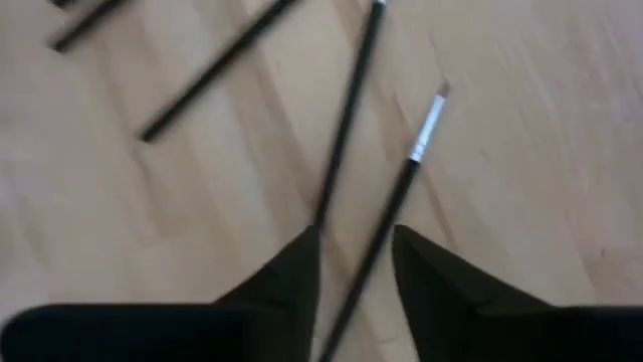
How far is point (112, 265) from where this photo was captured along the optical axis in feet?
0.511

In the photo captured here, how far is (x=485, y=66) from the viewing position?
13.7 centimetres

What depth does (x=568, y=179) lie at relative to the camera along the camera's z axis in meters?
0.135

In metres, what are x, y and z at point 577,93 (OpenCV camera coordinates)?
(0.106, -0.037, 0.134)

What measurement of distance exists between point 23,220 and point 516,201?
232 mm

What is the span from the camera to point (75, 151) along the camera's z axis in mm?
157

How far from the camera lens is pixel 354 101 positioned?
0.464 ft

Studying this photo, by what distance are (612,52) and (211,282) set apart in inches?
7.80

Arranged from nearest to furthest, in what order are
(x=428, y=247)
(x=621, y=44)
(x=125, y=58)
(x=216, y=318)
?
1. (x=216, y=318)
2. (x=428, y=247)
3. (x=621, y=44)
4. (x=125, y=58)

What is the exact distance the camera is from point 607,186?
0.437ft

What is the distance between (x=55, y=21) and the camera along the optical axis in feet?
0.513

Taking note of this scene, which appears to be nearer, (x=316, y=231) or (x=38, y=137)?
(x=316, y=231)

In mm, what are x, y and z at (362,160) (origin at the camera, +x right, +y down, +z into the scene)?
(17, -10, 143)

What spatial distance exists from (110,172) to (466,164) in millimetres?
165

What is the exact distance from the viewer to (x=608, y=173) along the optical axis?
13.3 centimetres

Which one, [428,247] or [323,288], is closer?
[428,247]

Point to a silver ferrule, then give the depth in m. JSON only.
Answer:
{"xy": [429, 126], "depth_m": 0.140}

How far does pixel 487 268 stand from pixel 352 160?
74 mm
